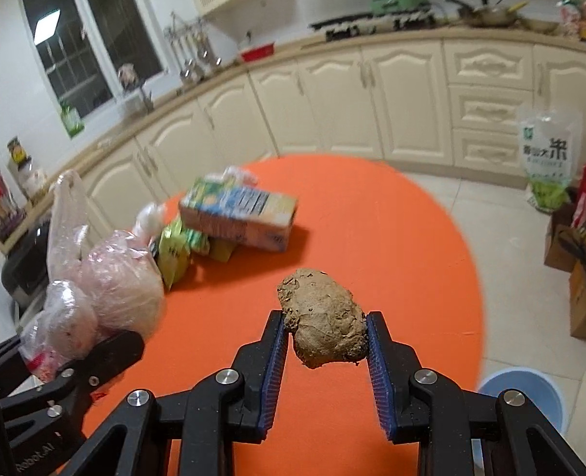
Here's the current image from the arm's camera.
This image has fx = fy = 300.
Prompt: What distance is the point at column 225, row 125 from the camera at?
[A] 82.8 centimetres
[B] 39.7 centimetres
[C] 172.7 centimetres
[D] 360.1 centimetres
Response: [C] 172.7 centimetres

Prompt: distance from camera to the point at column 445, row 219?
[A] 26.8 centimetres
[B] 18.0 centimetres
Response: [A] 26.8 centimetres

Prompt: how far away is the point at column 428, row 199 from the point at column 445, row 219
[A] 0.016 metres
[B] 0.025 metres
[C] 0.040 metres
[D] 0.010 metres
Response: [C] 0.040 metres

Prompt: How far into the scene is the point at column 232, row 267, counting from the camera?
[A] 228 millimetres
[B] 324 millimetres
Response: [B] 324 millimetres

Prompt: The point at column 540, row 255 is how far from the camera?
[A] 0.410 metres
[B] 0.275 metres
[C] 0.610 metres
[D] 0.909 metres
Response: [D] 0.909 metres

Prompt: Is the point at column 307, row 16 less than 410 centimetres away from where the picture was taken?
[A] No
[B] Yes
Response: [B] Yes

